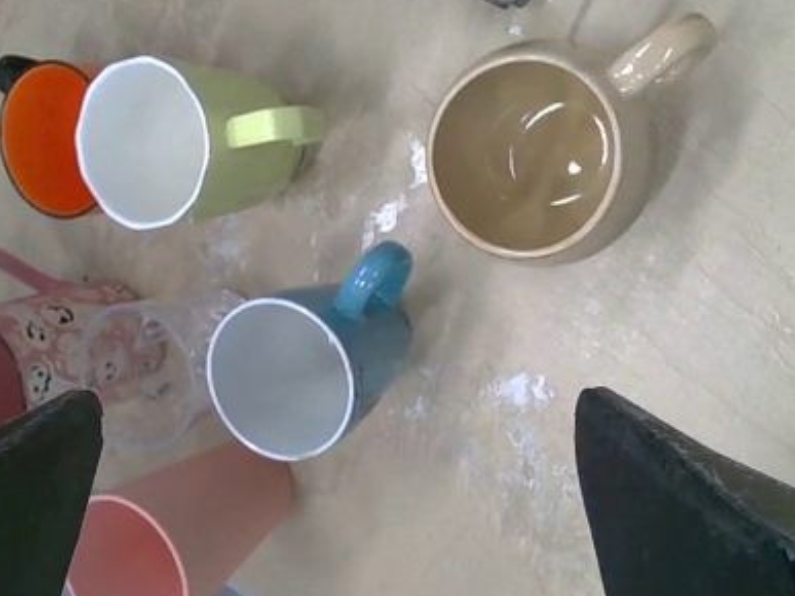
A tight bounding box around the beige mug must grow to also include the orange cup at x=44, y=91. Which side edge has to be pushed outward, the right or left one? Answer: Left.
In the camera's view, which way, left or right, should the beige mug be pushed to move it away from the gripper? Answer: Right.
Of the gripper's right or left sides in the wrist camera view, which one has the orange cup? Answer: Left.
